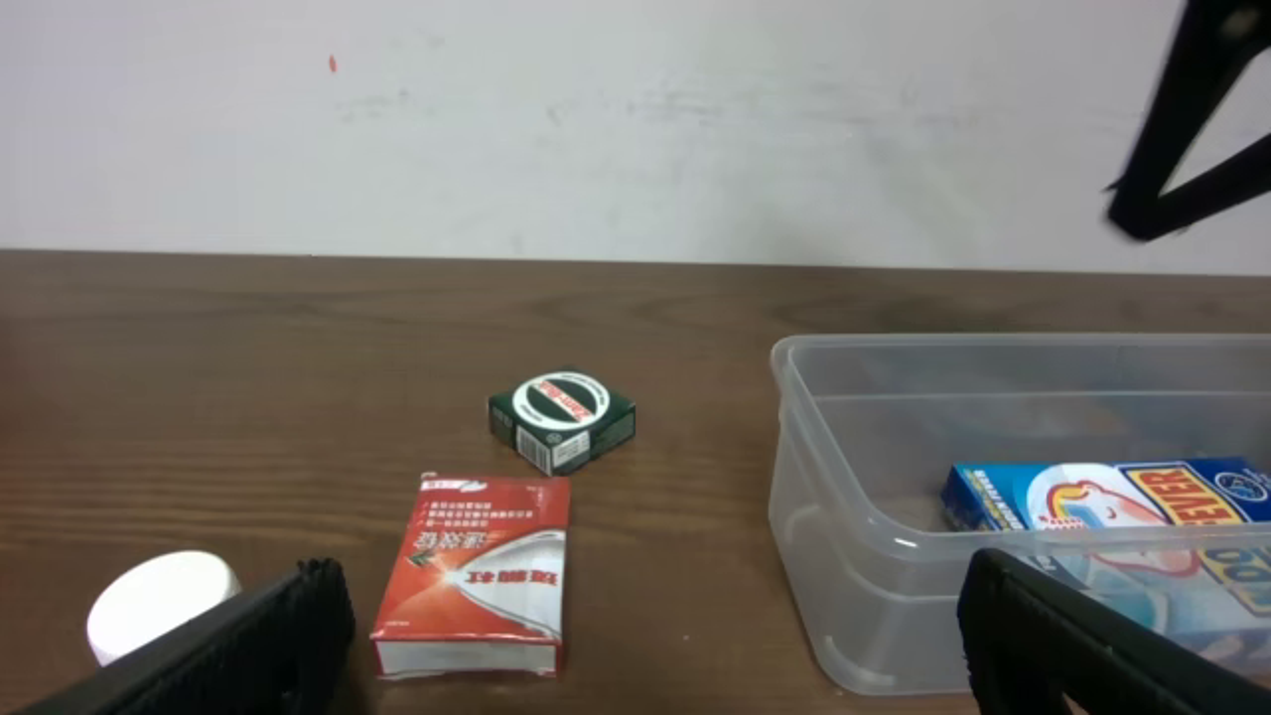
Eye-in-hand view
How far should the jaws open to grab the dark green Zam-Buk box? Looks like 2.7 inches.
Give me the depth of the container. The camera is 13.0 inches from the container.
